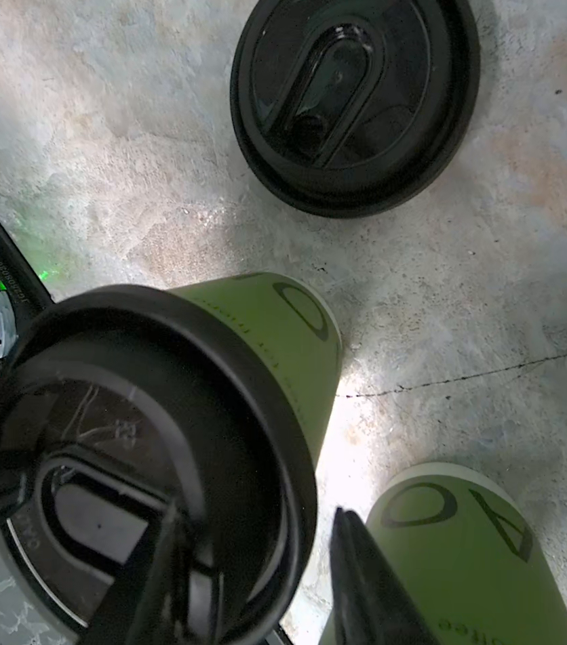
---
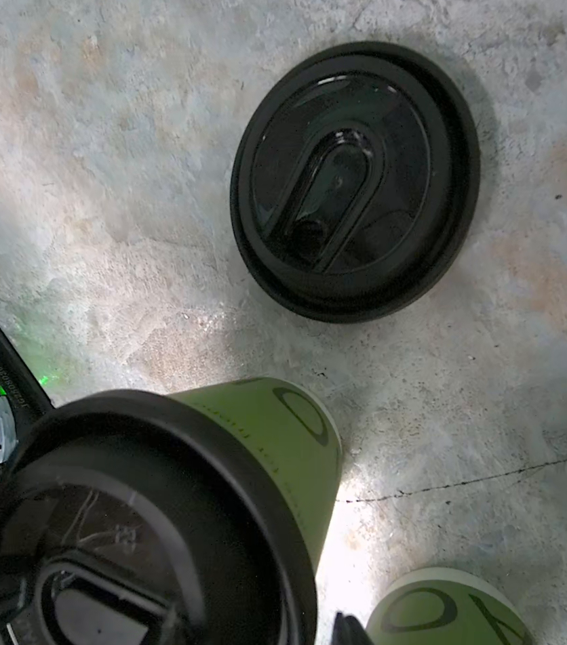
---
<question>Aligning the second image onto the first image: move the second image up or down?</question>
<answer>Up.</answer>
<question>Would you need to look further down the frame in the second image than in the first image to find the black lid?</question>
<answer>Yes.</answer>
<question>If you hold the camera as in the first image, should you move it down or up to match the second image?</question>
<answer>Up.</answer>
